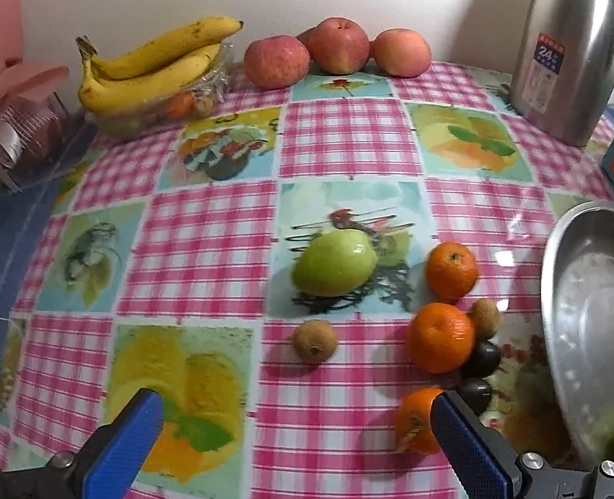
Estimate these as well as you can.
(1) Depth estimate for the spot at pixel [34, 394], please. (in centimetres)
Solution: 18.8
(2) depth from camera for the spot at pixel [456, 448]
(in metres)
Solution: 0.079
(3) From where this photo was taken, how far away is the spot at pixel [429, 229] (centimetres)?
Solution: 23.1
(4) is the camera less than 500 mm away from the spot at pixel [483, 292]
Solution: yes
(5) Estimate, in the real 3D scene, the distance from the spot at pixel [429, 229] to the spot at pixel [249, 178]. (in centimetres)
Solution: 15.7
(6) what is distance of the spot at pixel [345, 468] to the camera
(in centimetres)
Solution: 15.1
